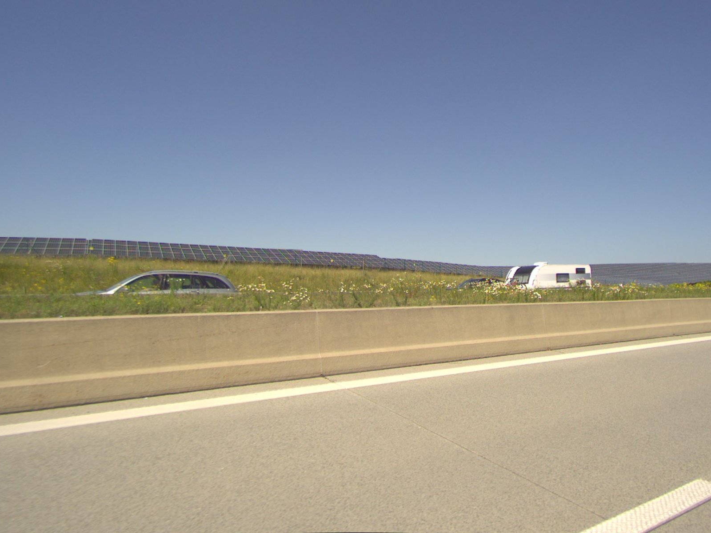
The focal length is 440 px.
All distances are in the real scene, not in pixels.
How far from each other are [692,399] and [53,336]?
24.0 ft

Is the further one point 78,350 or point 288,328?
point 288,328

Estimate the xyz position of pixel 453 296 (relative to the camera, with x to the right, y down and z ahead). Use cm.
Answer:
(218, 63, 970)

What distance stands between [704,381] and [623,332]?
4355 millimetres

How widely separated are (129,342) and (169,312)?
1.82ft

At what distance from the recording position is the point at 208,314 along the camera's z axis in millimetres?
5609

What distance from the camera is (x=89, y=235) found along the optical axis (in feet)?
151

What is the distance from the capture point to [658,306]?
442 inches

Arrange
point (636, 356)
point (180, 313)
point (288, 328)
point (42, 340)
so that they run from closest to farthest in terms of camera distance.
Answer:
point (42, 340) → point (180, 313) → point (288, 328) → point (636, 356)

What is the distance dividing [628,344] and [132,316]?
9281mm

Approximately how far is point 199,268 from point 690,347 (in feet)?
87.8

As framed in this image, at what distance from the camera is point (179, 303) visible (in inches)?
263

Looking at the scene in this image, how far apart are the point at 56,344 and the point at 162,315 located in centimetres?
109

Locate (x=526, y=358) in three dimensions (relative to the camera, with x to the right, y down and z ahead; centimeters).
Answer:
(293, 152, 744)

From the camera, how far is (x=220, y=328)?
568 cm

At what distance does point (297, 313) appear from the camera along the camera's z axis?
20.5ft

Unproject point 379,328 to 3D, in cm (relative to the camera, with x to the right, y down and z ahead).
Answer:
(38, 93, 689)

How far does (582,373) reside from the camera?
6.48 metres

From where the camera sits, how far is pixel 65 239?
144 feet

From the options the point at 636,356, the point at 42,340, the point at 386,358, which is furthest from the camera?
the point at 636,356

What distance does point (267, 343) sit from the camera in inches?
235

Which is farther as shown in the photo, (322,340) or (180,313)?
(322,340)

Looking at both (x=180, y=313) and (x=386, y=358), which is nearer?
(x=180, y=313)
